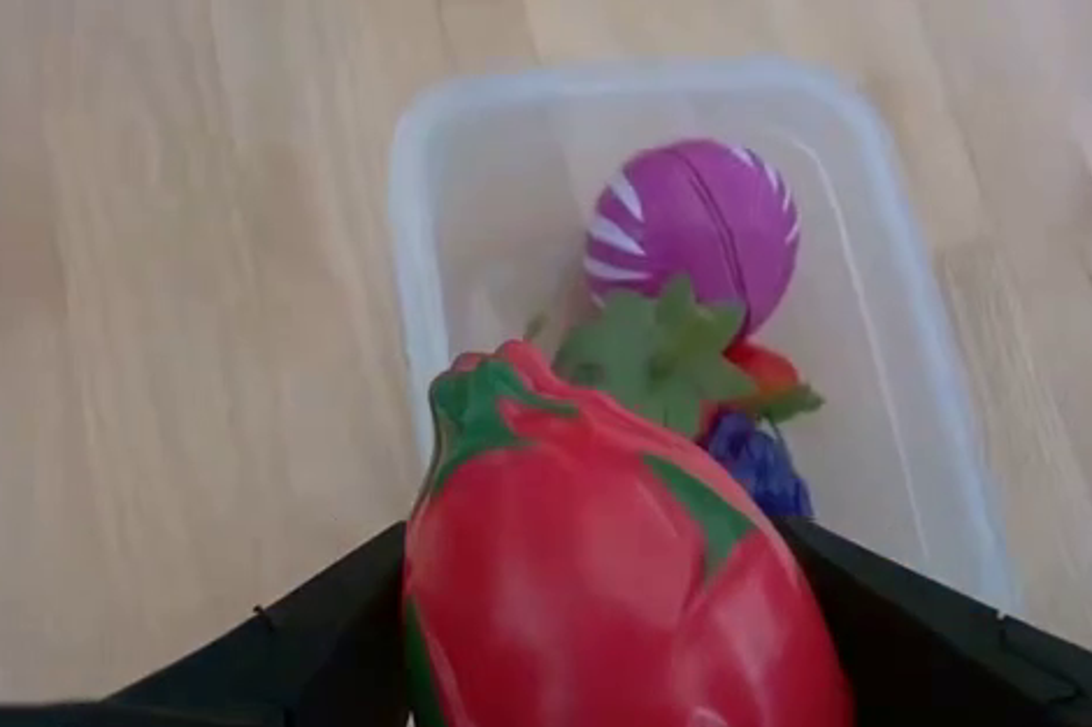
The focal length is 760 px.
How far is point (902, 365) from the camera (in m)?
0.204
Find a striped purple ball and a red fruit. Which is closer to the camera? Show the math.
Striped purple ball: at (695, 207), depth ≈ 17.4 cm
Red fruit: at (628, 688), depth ≈ 6.7 cm
Comparison: 6.7 < 17.4
Closer to the camera: red fruit
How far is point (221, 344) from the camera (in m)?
0.196
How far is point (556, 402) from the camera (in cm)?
8.6
